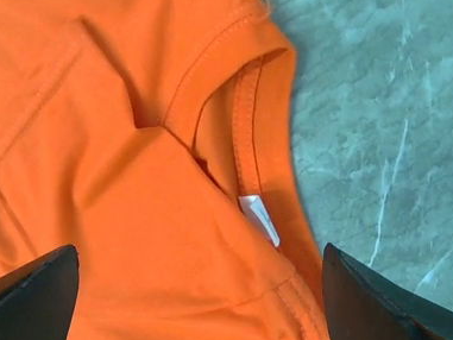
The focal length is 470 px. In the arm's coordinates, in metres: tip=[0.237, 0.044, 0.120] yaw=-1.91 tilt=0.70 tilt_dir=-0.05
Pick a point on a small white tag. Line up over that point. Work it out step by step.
Small white tag: pixel (253, 208)
Where the gripper would land: (249, 198)
Gap right in the image ~ 0.003 m
Gap up in the image ~ -0.005 m
Image right, in the arm's axes = (cos(yaw), sin(yaw)) = (cos(-1.91), sin(-1.91)) = (-0.333, -0.943)
Image up, in the arm's axes = (-sin(yaw), cos(yaw)) = (0.943, -0.333)
Move = gap right * image right + gap up * image up = 0.003 * (-0.333, -0.943) + (-0.005) * (0.943, -0.333) = (-0.006, -0.001) m
Goal = tip + move = (0.237, 0.044) + (-0.006, -0.001) = (0.231, 0.043) m
Length of the move = sqrt((-0.006)**2 + (-0.001)**2) = 0.006 m
Lined up to begin with (within 0.02 m)? 0.006 < 0.02, so yes
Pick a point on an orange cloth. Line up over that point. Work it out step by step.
Orange cloth: pixel (44, 83)
Where the gripper would land: (249, 198)
Gap right in the image ~ -0.123 m
Gap up in the image ~ 0.060 m
Image right, in the arm's axes = (cos(yaw), sin(yaw)) = (cos(-1.91), sin(-1.91)) = (-0.333, -0.943)
Image up, in the arm's axes = (-sin(yaw), cos(yaw)) = (0.943, -0.333)
Move = gap right * image right + gap up * image up = -0.123 * (-0.333, -0.943) + 0.060 * (0.943, -0.333) = (0.098, 0.096) m
Goal = tip + move = (0.237, 0.044) + (0.098, 0.096) = (0.335, 0.140) m
Length of the move = sqrt(0.098**2 + 0.096**2) = 0.137 m
Lined up to begin with (within 0.02 m)? 0.137 >= 0.02, so no
